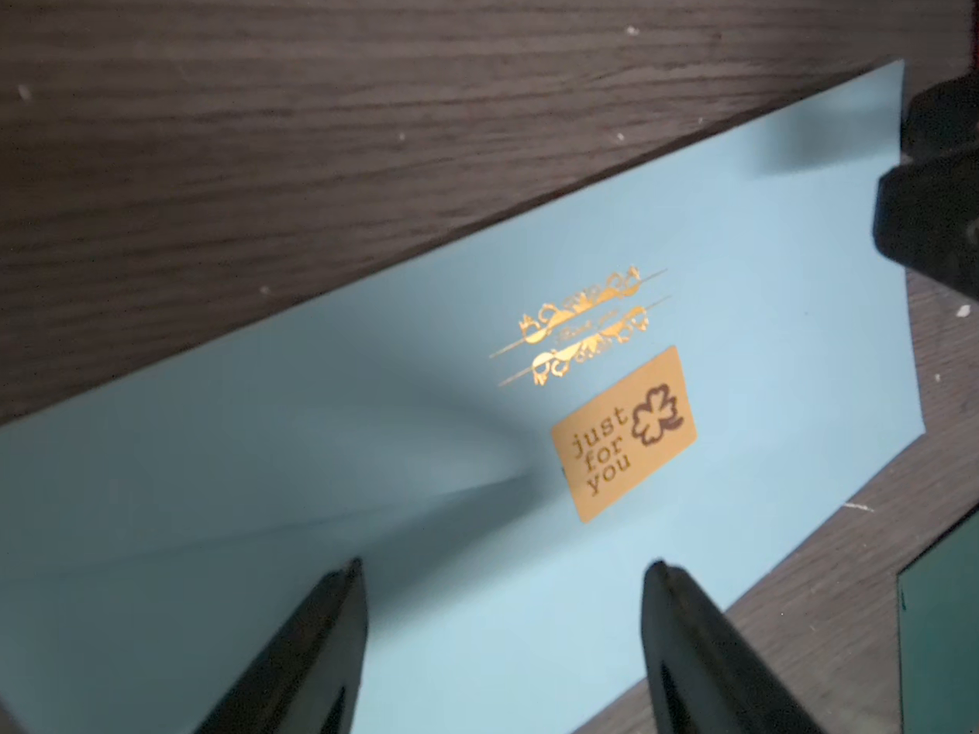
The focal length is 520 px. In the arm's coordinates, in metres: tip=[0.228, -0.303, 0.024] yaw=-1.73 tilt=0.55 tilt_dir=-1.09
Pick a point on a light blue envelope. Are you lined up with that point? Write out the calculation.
Light blue envelope: pixel (300, 502)
Where the gripper would land: (467, 567)
Offset right in the image ≈ -0.032 m
Offset up in the image ≈ 0.020 m
Image right, in the arm's axes = (cos(yaw), sin(yaw)) = (cos(-1.73), sin(-1.73)) = (-0.159, -0.987)
Image up, in the arm's axes = (-sin(yaw), cos(yaw)) = (0.987, -0.159)
Move = offset right × image right + offset up × image up = -0.032 × (-0.159, -0.987) + 0.020 × (0.987, -0.159) = (0.025, 0.028) m
Goal = tip + move = (0.228, -0.303) + (0.025, 0.028) = (0.253, -0.275) m
Length of the move = √(0.025² + 0.028²) = 0.038 m
Lined up (within 0.02 m)? 0.038 ≥ 0.02, so no
